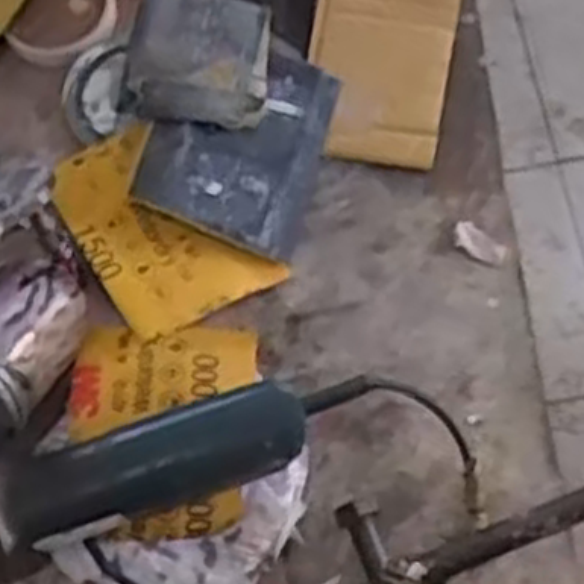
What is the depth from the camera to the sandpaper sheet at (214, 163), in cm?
78.5
